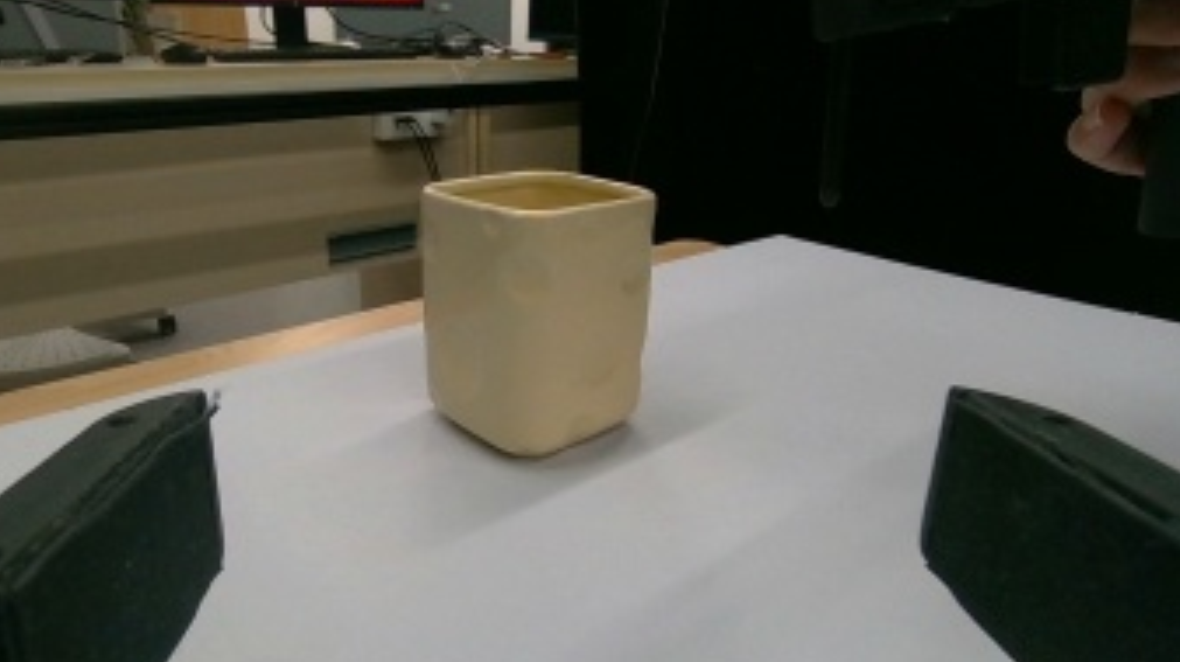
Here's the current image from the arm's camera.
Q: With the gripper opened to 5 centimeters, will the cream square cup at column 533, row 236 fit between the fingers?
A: nope
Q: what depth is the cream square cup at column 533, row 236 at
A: about 0.284 meters
